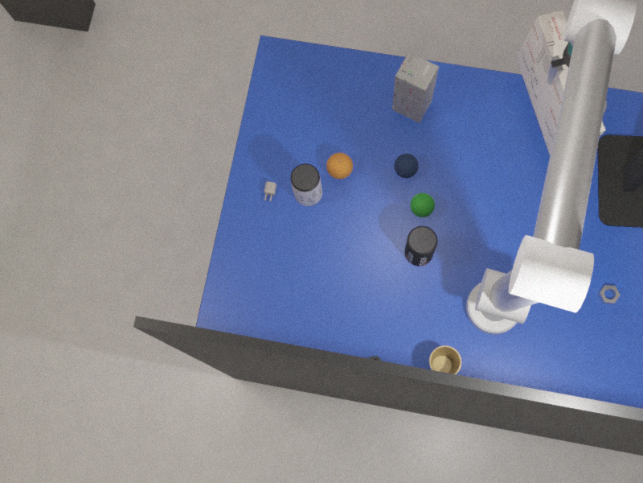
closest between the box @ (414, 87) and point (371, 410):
The box @ (414, 87).
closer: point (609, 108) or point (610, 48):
Point (610, 48).
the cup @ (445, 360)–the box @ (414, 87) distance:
61 cm.
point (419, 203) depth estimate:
188 cm.
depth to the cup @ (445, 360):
184 cm.
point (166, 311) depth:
269 cm.
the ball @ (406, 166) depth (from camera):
190 cm.
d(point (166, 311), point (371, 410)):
73 cm.
